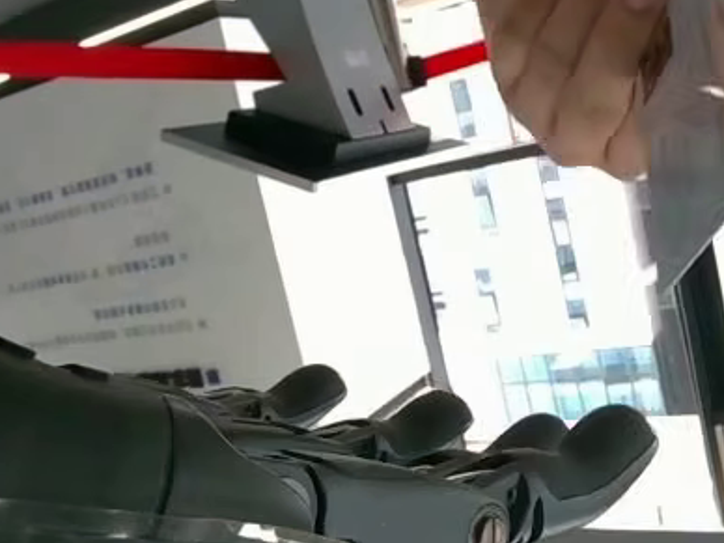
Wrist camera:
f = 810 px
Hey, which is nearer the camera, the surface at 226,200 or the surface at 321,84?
the surface at 321,84

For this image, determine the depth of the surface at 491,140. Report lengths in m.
4.36 meters

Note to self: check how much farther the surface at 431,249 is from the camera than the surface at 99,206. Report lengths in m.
0.65 meters

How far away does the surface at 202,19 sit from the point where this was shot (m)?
3.47 meters

